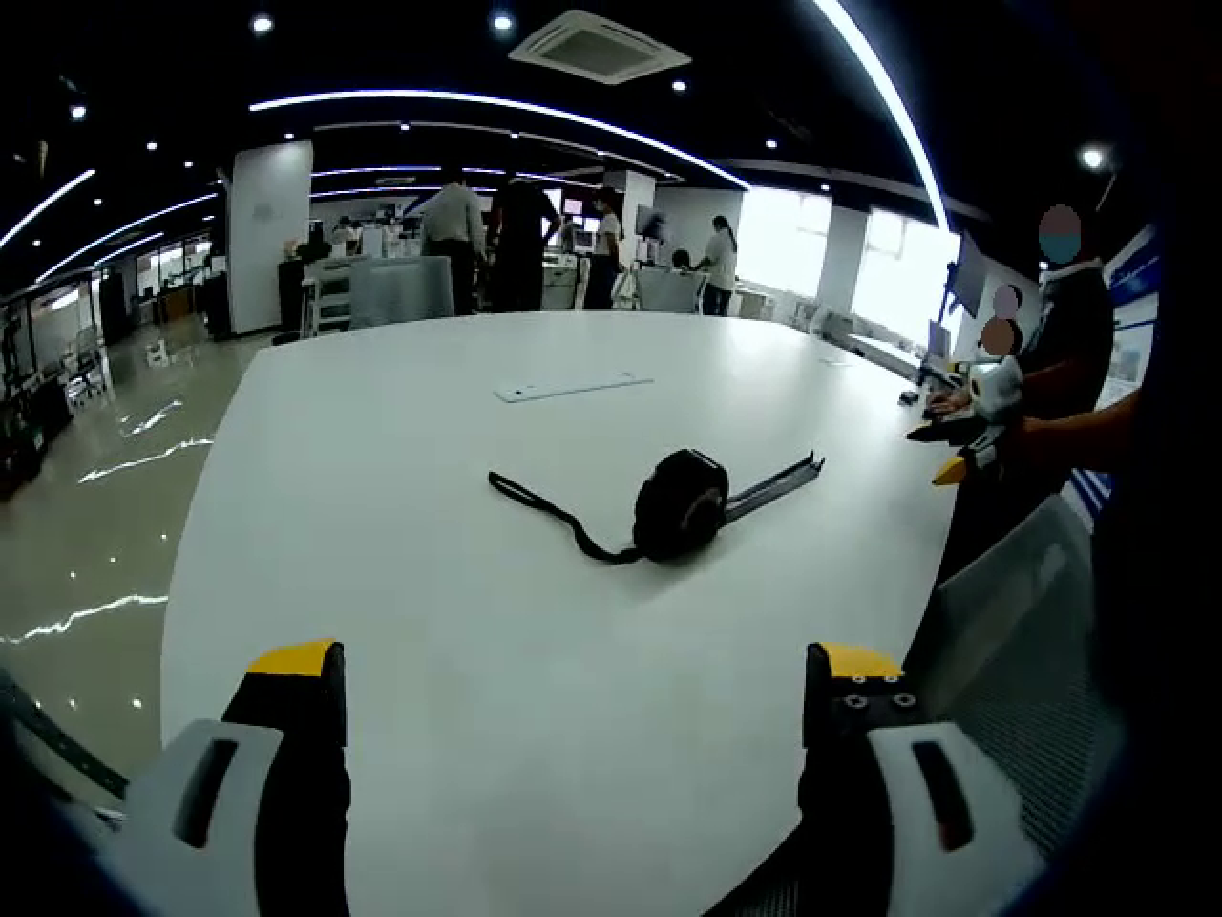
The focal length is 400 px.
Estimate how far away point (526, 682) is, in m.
0.23
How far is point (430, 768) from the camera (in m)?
0.17
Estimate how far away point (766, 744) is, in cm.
19.8
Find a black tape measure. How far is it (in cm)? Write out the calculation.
Pixel: (684, 505)
Endpoints: (655, 468), (666, 559)
Apparent size = √((666 - 655)² + (559 - 468)²) = 92 px
True size ≈ 8.1 cm
Distance from the camera = focal length · true size / apparent size = 400 · 8.1 / 92 = 35.2 cm
